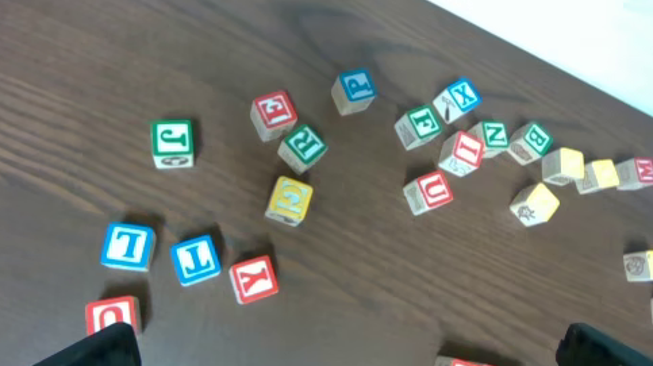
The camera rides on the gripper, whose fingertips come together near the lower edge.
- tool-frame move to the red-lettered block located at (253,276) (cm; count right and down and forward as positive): -7, 13, 20
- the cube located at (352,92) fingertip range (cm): 33
